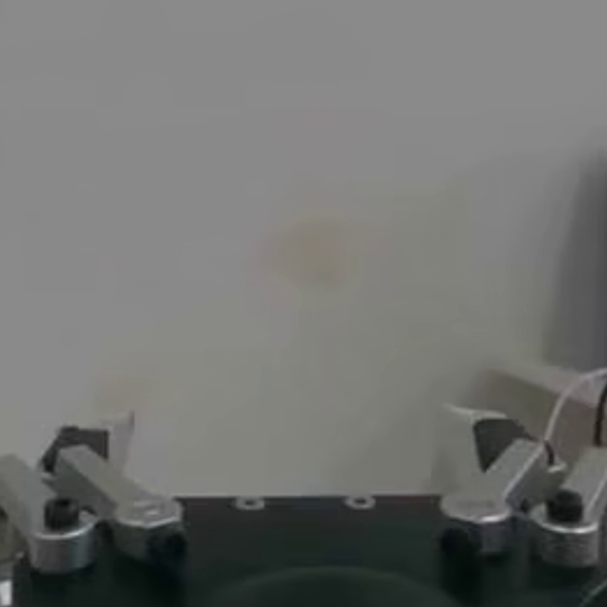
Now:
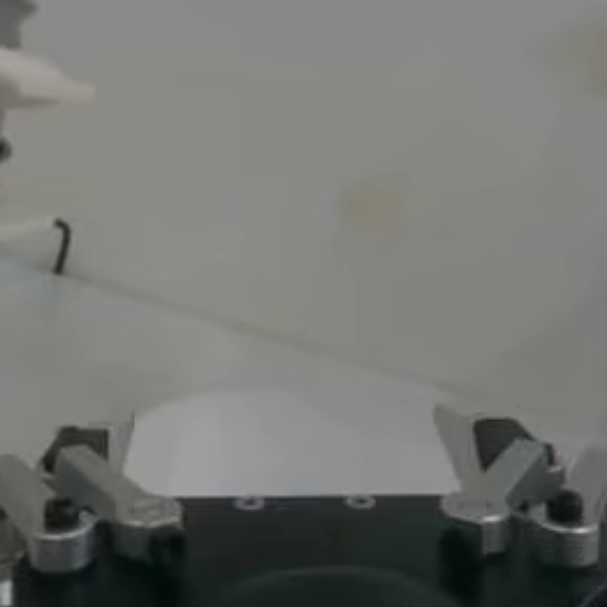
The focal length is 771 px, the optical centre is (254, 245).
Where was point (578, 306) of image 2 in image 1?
[317, 481]
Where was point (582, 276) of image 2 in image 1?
[318, 452]
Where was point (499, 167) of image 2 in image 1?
[232, 361]
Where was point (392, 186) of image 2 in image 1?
[137, 386]
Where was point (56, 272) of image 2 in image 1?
out of view
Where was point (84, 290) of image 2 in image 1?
out of view
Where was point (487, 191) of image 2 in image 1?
[224, 383]
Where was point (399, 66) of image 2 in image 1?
[133, 277]
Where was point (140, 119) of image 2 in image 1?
out of view
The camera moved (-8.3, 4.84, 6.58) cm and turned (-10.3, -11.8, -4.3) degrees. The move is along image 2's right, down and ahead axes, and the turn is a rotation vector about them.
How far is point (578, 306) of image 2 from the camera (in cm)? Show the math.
In image 1: (317, 481)
Lens distortion: small
Corrected for the turn = (317, 481) rotated by (10.3, 11.8, 4.3) degrees = (463, 351)
Parallax in x = 463 - 578 = -115 px
Pixels from centre = 463 - 254 = 209 px
Depth = (focal length * move right - pixels from centre * move ahead) / parallax = (771 * (-8.3) - 209 * 6.58) / (-115) = (-6399.3 - 1375.22) / (-115) = -7774.52 / (-115) = 67.6 cm
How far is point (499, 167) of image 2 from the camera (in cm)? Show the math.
In image 1: (232, 361)
Lens distortion: small
Corrected for the turn = (232, 361) rotated by (10.3, 11.8, 4.3) degrees = (388, 226)
Parallax in x = 388 - 499 = -111 px
Pixels from centre = 388 - 254 = 134 px
Depth = (focal length * move right - pixels from centre * move ahead) / parallax = (771 * (-8.3) - 134 * 6.58) / (-111) = (-6399.3 - 881.72) / (-111) = -7281.02 / (-111) = 65.6 cm
